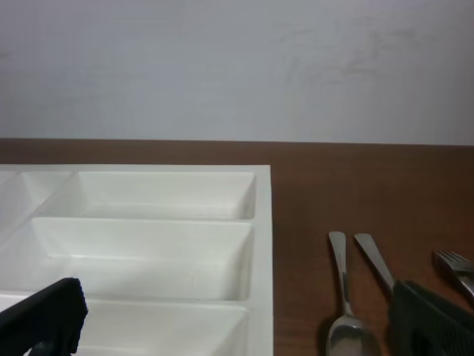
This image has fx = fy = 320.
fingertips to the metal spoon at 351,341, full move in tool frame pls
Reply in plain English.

Approximately 95mm right, 157mm down and 108mm forward.

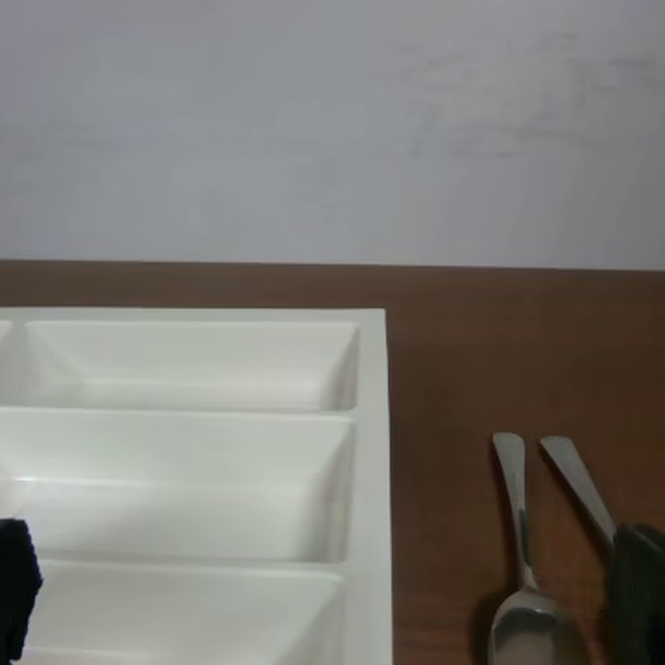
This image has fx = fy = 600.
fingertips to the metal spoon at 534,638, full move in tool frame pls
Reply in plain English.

Approximately 95mm right, 158mm down and 109mm forward.

